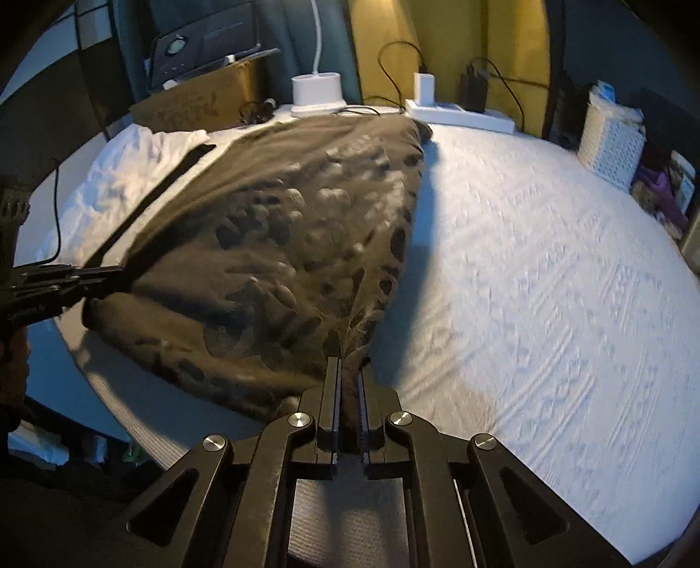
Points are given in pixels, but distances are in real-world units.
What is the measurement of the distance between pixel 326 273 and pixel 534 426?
0.450 ft

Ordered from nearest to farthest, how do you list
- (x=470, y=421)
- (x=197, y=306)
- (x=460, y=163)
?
1. (x=470, y=421)
2. (x=197, y=306)
3. (x=460, y=163)

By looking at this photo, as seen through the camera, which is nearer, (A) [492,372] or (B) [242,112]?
(A) [492,372]

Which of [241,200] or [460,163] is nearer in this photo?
[241,200]

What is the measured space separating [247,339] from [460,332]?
0.11m

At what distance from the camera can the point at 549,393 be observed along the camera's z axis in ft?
0.35

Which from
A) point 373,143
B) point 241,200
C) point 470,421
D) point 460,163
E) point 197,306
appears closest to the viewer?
point 470,421

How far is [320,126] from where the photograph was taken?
28.2 cm

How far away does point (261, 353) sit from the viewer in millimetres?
126

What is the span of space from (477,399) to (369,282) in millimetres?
80

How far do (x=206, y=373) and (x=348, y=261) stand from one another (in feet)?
0.31

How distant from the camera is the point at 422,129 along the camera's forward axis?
10.15 inches

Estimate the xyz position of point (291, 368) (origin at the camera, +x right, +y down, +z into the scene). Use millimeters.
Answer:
(-25, 32, 122)

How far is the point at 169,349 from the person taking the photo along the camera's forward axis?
4.66 inches

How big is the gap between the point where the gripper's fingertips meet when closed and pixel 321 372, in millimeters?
16

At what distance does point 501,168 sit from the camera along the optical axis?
0.819 feet

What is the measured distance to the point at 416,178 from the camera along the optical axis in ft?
0.60

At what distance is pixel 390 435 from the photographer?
71 millimetres

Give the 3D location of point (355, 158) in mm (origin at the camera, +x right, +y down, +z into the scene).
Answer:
(7, -109, 189)

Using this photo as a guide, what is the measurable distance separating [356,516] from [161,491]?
3.10 inches

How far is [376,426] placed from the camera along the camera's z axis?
7.3cm

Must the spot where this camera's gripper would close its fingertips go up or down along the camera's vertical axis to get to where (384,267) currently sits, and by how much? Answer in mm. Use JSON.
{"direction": "up", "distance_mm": 53}

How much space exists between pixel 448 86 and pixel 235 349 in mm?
512

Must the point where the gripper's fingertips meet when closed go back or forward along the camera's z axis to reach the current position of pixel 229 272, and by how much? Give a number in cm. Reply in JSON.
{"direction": "forward", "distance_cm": 2.1}

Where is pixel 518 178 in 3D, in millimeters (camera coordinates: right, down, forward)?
(191, -135, 236)

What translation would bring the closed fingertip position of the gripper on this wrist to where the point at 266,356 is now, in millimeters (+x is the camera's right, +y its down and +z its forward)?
(-40, -9, -4)

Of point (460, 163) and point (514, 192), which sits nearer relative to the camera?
point (514, 192)
